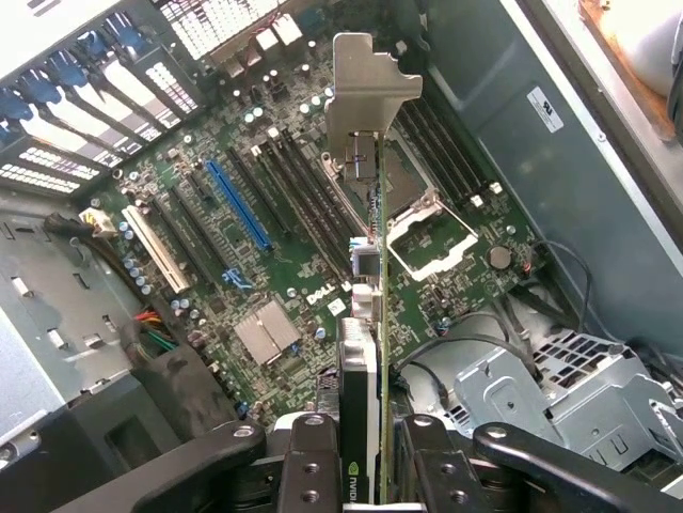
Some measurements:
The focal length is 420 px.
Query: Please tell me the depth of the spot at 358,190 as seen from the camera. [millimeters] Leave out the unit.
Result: 374
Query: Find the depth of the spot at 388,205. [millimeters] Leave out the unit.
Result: 374
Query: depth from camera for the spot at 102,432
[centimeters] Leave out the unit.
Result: 23.2
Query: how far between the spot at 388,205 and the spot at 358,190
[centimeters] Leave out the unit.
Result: 3.1
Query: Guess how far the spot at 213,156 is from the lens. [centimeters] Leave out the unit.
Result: 37.4
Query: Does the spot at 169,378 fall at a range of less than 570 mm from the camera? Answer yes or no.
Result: Yes.
